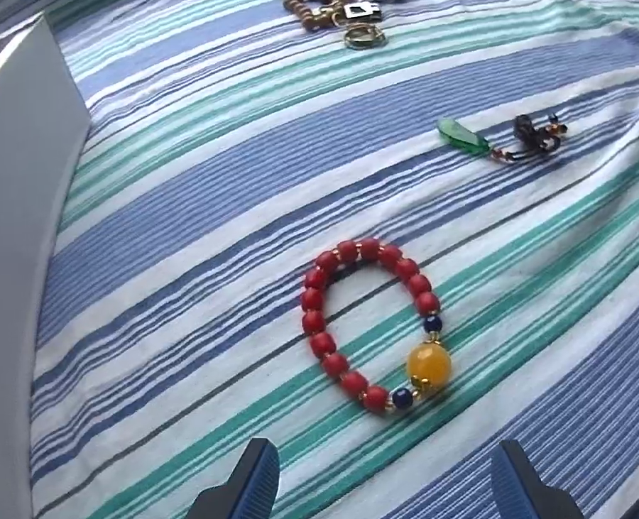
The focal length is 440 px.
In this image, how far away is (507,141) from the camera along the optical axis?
0.238m

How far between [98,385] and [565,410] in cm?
20.0

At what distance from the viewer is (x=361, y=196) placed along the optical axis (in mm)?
218

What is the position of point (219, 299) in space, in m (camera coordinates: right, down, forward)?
(-0.044, 0.017, 0.191)

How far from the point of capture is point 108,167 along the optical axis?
0.840 feet

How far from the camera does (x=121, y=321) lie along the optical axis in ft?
0.625

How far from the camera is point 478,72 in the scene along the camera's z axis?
0.283m

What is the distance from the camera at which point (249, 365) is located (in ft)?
0.566

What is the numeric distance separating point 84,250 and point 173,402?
0.109 metres

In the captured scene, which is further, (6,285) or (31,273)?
(31,273)

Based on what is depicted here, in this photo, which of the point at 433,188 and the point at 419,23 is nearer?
the point at 433,188

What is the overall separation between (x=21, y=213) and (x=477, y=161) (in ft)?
0.812

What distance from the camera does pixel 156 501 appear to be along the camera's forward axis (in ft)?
0.470

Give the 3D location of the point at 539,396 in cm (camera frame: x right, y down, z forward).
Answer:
(8.8, 5.3, 15.3)

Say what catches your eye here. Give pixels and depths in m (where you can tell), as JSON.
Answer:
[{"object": "red bead bracelet", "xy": [372, 328]}, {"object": "dark cord", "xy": [527, 135]}, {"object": "striped bedsheet", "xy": [598, 320], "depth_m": 0.169}]

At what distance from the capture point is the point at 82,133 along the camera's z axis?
27.2cm

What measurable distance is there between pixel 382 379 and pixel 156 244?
0.430ft

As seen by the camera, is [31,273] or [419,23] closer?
[31,273]
